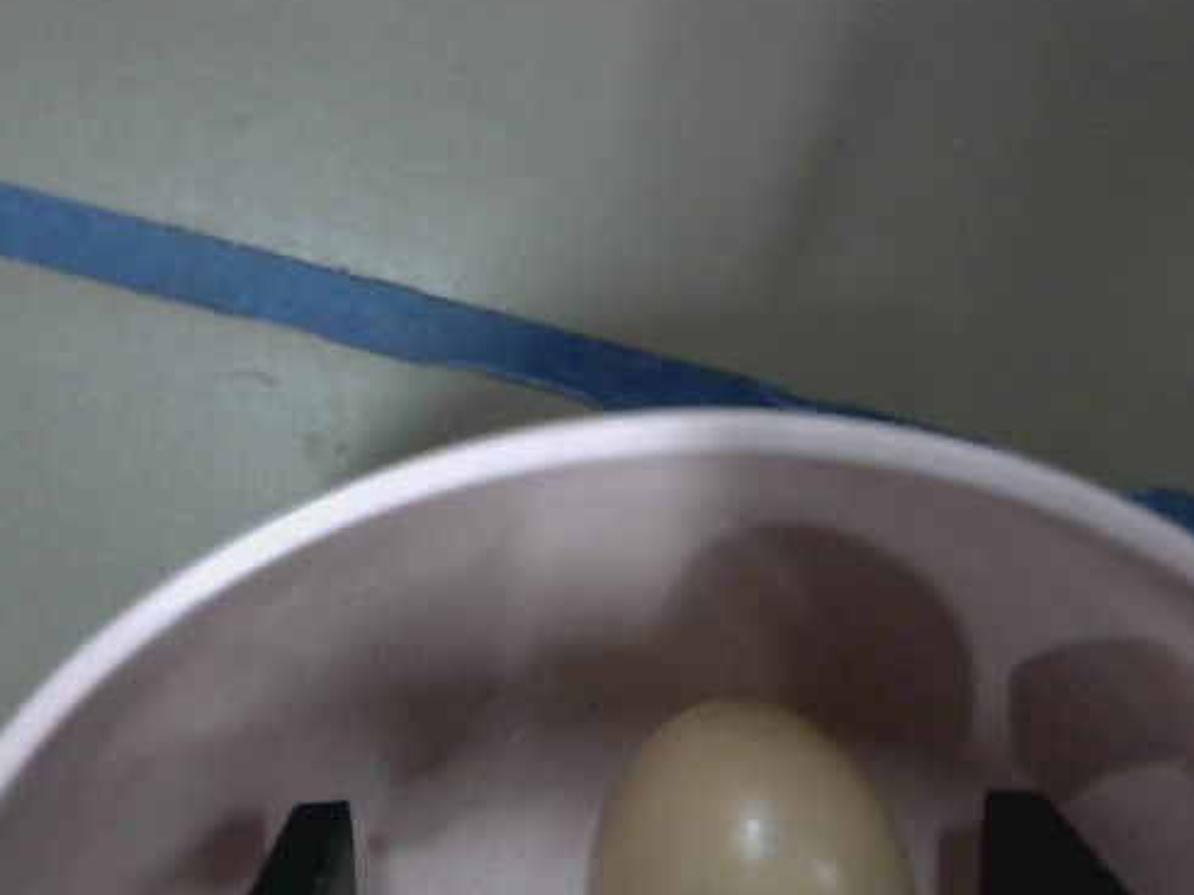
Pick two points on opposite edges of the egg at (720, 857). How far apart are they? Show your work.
Real size ≈ 3.9 cm
Endpoints: (594, 857), (905, 857)
Size in the image = 905 − 594 = 311 px
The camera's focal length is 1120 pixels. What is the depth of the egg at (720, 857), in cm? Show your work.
Distance from the camera = focal length × real size ÷ size in the image = 1120 × 3.9 ÷ 311 = 14.0 cm
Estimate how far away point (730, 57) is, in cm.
15.1
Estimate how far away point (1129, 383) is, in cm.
15.9
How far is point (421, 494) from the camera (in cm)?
14.5
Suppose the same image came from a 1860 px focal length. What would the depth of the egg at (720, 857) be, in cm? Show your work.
Distance from the camera = focal length × real size ÷ size in the image = 1860 × 3.9 ÷ 311 = 23.3 cm
